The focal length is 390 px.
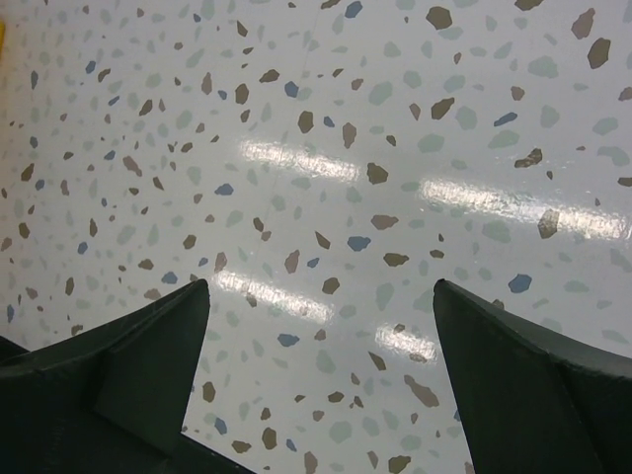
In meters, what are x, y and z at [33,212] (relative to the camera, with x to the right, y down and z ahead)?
(-0.334, -0.035, 0.441)

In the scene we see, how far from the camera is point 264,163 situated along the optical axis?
1.121ft

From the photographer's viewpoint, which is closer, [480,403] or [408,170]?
[480,403]

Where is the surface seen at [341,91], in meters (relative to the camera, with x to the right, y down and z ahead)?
(0.014, -0.125, 0.319)

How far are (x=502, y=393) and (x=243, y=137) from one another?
12.18 inches

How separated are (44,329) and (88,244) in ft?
0.377

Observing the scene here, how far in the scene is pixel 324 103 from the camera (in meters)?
0.324

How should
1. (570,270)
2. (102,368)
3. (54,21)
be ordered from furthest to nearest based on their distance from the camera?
(54,21), (570,270), (102,368)

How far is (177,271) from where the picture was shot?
0.370 m

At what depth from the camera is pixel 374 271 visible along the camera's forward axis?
307 millimetres

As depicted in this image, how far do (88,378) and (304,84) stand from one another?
0.999ft

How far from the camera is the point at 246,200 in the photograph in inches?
13.65

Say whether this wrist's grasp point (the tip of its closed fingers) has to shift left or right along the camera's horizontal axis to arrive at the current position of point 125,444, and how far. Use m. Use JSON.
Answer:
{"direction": "left", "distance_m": 0.044}

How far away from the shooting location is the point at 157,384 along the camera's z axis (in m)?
0.103

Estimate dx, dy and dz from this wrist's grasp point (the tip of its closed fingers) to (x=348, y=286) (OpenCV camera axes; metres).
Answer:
(0.021, 0.017, 0.164)

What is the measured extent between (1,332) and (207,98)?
0.376 metres

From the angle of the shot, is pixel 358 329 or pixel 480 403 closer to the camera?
pixel 480 403

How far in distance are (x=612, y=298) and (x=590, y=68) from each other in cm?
15.5

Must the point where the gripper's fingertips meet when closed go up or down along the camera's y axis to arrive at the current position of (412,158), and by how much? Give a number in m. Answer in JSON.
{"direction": "up", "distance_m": 0.083}

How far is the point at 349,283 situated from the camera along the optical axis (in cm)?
31.3

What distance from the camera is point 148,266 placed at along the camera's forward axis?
15.05 inches

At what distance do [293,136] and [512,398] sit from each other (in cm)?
28.3

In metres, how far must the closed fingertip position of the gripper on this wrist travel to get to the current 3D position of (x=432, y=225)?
0.168

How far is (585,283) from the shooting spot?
10.18 inches

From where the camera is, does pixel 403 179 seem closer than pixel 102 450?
No

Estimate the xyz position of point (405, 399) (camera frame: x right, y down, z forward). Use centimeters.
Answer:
(6.2, 12.0, 29.6)

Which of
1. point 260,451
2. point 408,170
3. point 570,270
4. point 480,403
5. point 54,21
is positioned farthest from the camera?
point 54,21
